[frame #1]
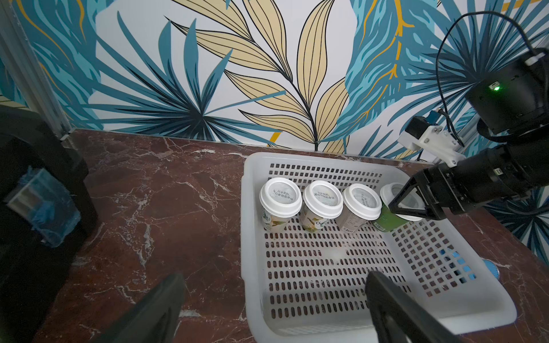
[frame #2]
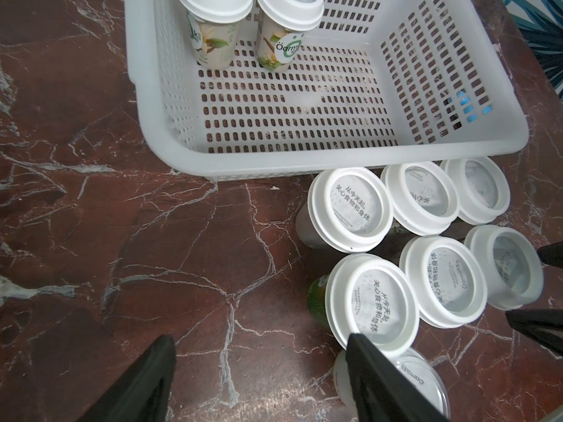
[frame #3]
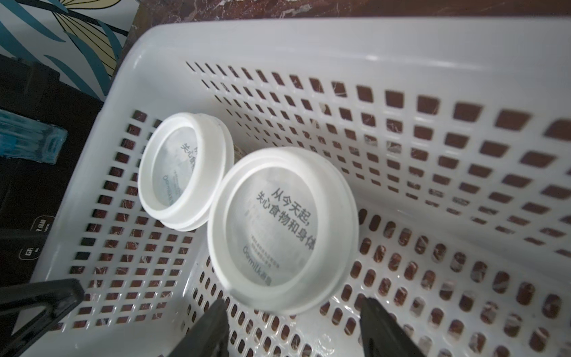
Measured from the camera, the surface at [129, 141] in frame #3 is 17.1 cm away.
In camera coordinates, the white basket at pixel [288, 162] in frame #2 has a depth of 15.6 cm.
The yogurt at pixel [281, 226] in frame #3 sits 10.2 cm from the camera.
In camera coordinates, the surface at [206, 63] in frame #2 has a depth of 26.5 cm.
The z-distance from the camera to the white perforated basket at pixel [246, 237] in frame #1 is 22.8 cm.
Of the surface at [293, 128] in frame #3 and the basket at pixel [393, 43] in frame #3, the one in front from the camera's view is the basket at pixel [393, 43] in frame #3.
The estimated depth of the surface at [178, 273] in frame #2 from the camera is 21.0 cm.
